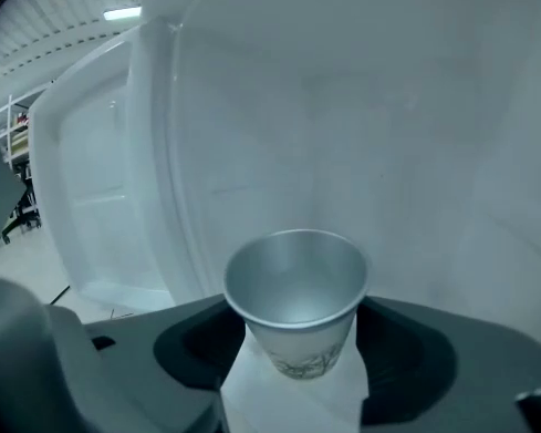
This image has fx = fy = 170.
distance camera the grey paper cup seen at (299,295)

That's 0.102 m.

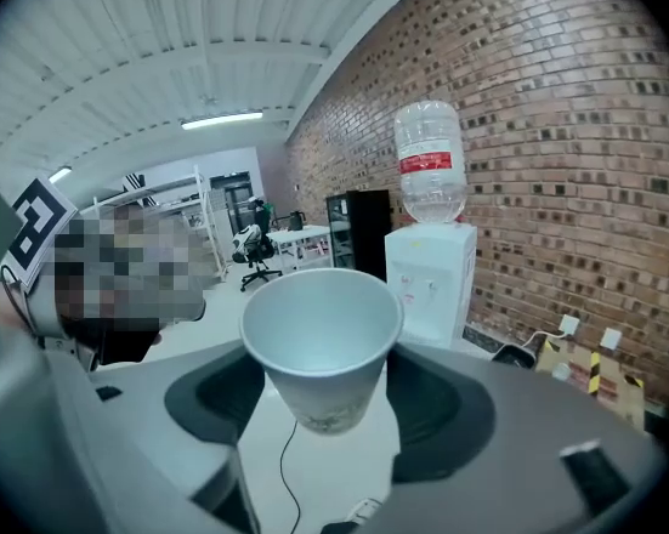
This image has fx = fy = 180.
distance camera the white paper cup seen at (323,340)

That's 0.107 m.

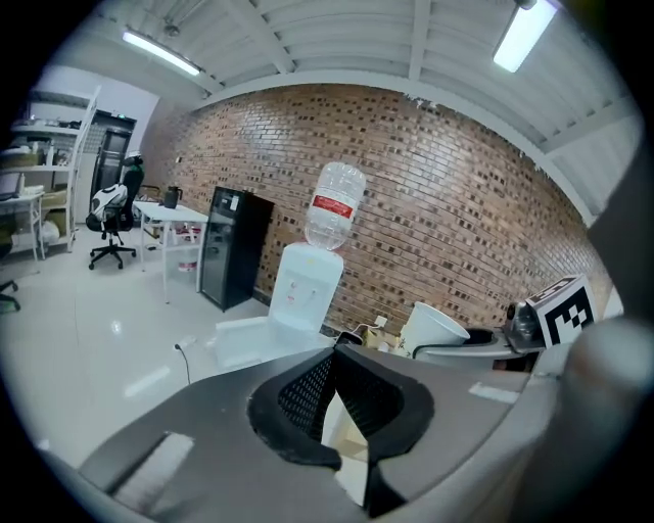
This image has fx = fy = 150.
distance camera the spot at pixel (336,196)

That's 0.651 m.

